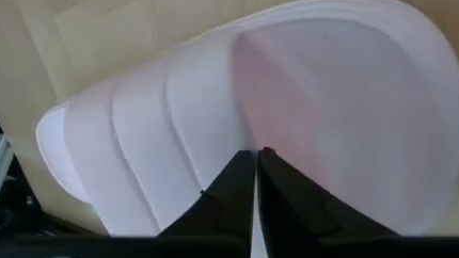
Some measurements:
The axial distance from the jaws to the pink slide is 18 mm.
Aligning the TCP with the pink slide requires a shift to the right.
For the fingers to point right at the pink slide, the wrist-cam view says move up.
